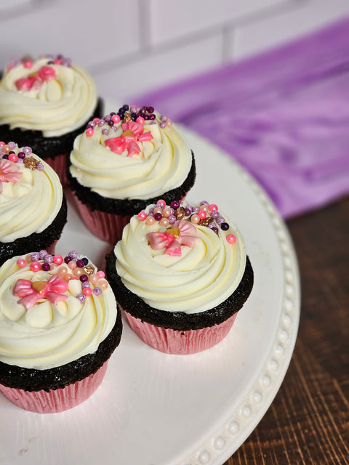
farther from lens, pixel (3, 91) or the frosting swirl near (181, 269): Pixel (3, 91).
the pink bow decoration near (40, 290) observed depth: 448 mm.
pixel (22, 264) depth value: 464 mm.
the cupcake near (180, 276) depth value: 465 mm.
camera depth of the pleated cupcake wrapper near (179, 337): 480 mm.
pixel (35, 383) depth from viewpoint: 444 mm.
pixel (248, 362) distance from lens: 481 mm.
